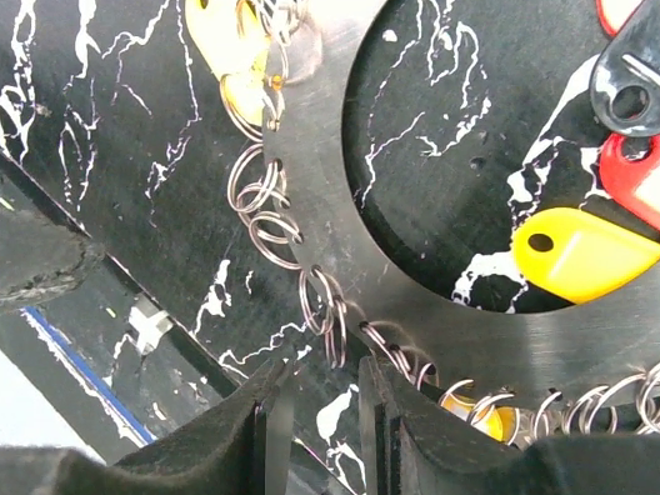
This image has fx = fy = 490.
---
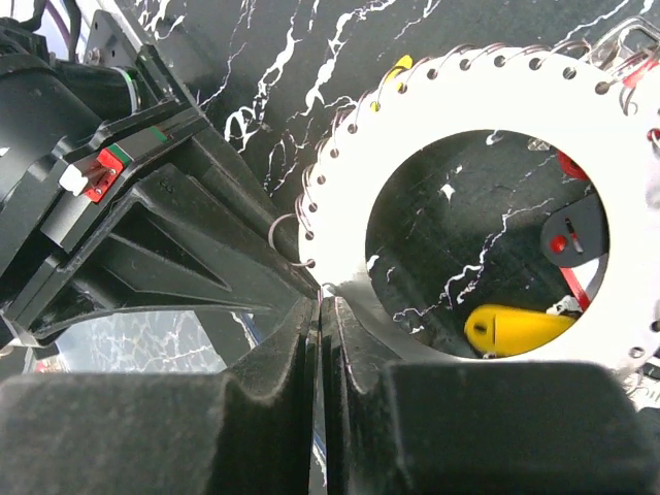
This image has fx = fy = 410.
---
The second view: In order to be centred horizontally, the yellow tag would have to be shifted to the left.
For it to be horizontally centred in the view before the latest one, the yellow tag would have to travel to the left.
